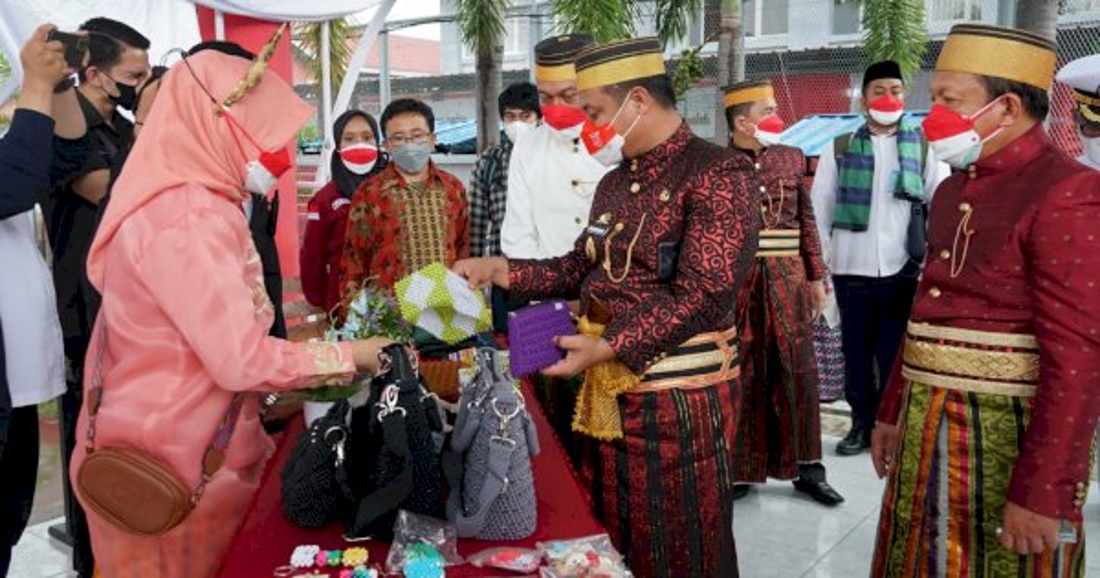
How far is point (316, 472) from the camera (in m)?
1.68
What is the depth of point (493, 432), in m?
1.68
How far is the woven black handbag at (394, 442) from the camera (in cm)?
165.3
